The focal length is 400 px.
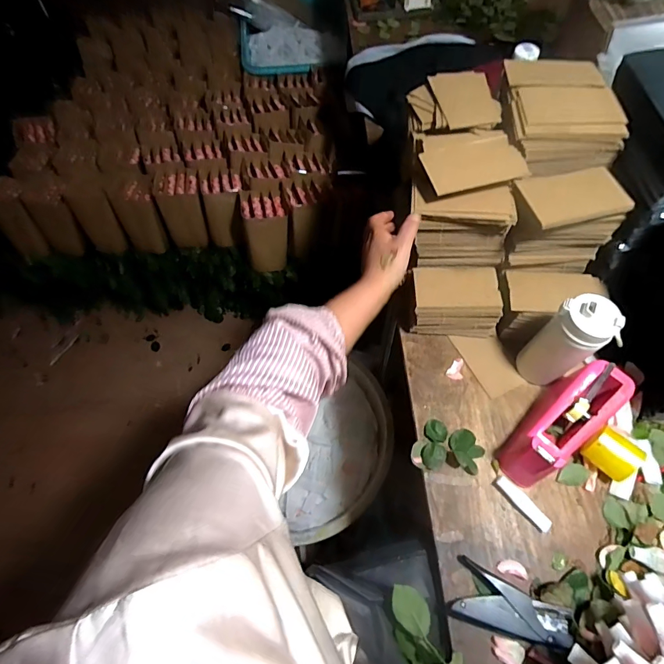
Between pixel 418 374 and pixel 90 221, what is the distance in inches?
47.46

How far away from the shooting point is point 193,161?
53.44 inches

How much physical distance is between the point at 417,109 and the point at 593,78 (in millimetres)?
254

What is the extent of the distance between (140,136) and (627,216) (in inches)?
58.16

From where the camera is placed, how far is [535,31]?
1.14 m

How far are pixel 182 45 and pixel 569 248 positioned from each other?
6.020ft

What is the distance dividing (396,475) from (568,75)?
3.019 feet

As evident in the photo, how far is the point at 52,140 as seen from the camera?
143.9cm

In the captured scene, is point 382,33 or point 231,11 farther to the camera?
point 231,11

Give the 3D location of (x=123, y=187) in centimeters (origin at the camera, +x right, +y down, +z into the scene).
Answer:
(-66.6, -46.2, 128.2)

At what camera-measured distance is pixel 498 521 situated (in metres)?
0.59

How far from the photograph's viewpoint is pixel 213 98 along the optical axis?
59.85 inches

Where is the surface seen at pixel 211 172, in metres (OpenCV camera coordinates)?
(-0.401, -0.533, 1.339)

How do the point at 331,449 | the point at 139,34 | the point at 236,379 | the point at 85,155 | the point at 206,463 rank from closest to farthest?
the point at 206,463
the point at 236,379
the point at 331,449
the point at 85,155
the point at 139,34

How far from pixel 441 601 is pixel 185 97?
1.77 metres

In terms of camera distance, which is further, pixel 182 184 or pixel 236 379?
pixel 182 184

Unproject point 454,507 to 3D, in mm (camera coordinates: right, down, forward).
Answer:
(182, 262, 597)

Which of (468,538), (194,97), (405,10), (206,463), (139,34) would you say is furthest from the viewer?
(139,34)

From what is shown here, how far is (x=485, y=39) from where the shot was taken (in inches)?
44.36

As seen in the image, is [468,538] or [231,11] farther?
[231,11]

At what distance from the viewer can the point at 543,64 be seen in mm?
630

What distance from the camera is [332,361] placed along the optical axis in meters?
0.45

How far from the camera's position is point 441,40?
1.08m
